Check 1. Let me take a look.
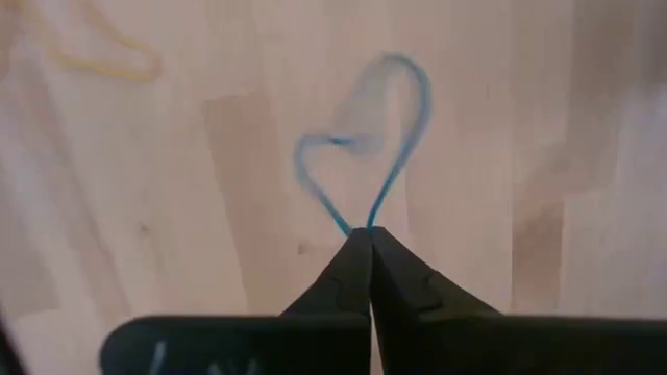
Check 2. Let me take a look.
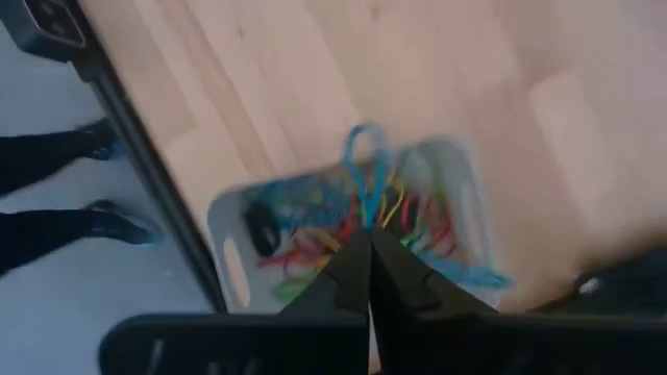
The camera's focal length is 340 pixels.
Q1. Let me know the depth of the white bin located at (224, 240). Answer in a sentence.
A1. The white bin located at (224, 240) is at a depth of 10.5 in.

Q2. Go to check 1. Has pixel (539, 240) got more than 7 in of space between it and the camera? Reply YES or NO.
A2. YES.

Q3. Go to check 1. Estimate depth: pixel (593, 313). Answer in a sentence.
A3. Looking through the camera, pixel (593, 313) is about 12.8 in away.

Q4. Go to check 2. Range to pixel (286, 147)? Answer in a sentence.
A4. The estimated depth of pixel (286, 147) from the camera is 12.5 in.

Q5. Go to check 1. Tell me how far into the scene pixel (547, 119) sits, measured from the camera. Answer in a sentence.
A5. By my estimate, pixel (547, 119) is 10.3 in from the camera.

